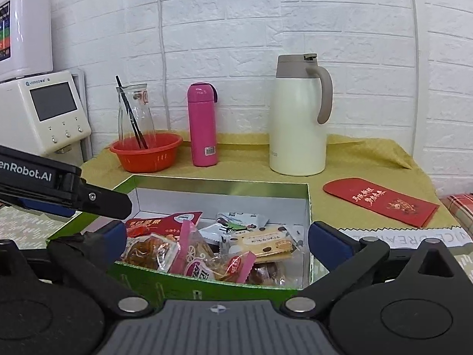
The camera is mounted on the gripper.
Q: Would the box seen at 155,195 have to move leftward in the picture to reach its centre?
A: no
Q: Which way should I slide the picture under the crop box to centre the red envelope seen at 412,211, left or right?
A: left
